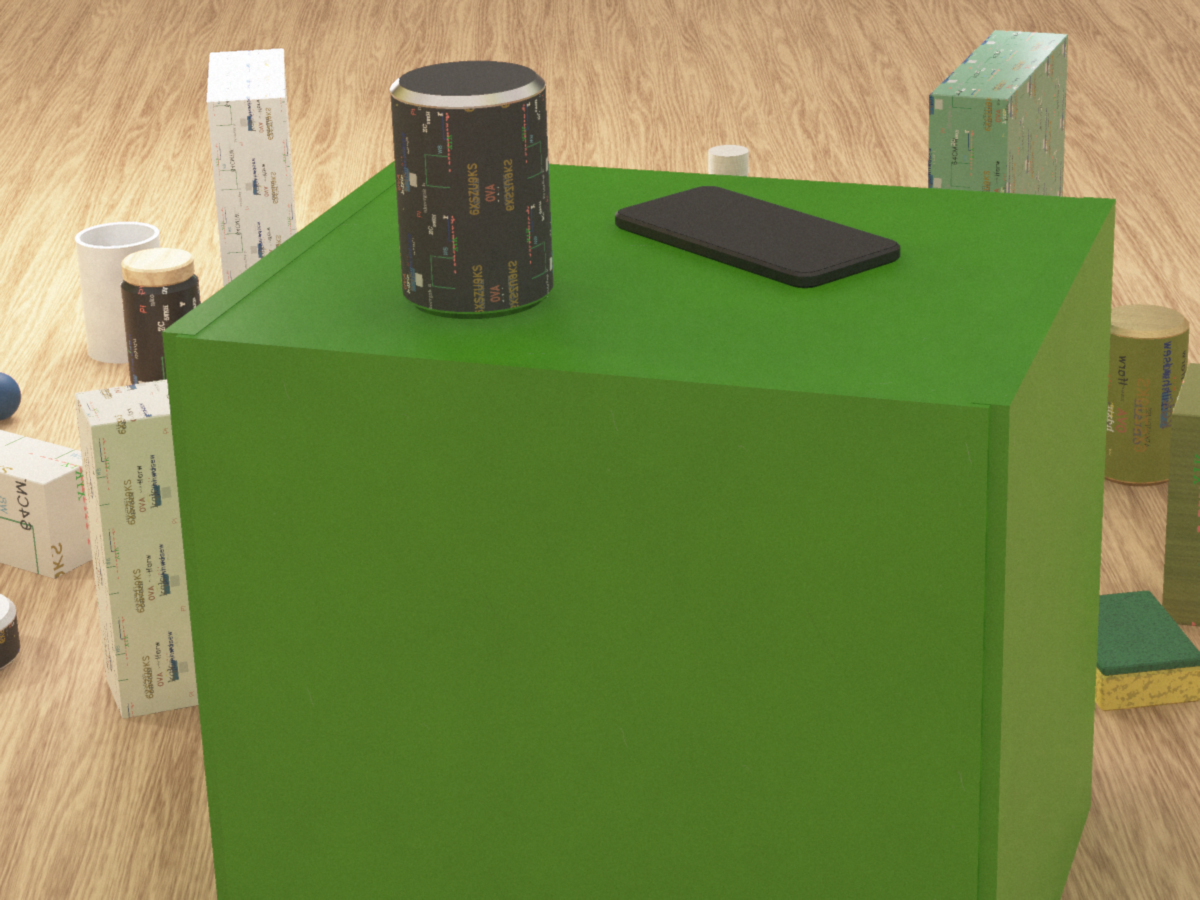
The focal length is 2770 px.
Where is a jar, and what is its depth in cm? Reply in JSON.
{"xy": [155, 305], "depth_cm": 224.4}
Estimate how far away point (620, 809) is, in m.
1.340
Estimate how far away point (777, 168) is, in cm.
282.5
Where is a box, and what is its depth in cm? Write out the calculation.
Position in the image: (250, 156)
Edges: (213, 170), (291, 164)
Size in pixels = sqrt((291 - 213)^2 + (170 - 164)^2) = 78 px
Actual size ≈ 6.5 cm
Depth = focal length * actual size / size in pixels = 2770 * 6.5 / 78 = 230.8 cm
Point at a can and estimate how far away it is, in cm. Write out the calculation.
Position in the image: (1143, 391)
Edges: (1142, 485), (1151, 305)
Size in pixels = sqrt((1151 - 1142)^2 + (485 - 305)^2) = 180 px
Actual size ≈ 13.2 cm
Depth = focal length * actual size / size in pixels = 2770 * 13.2 / 180 = 203.1 cm
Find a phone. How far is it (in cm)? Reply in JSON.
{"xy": [758, 236], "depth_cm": 140.7}
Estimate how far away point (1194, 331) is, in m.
2.345
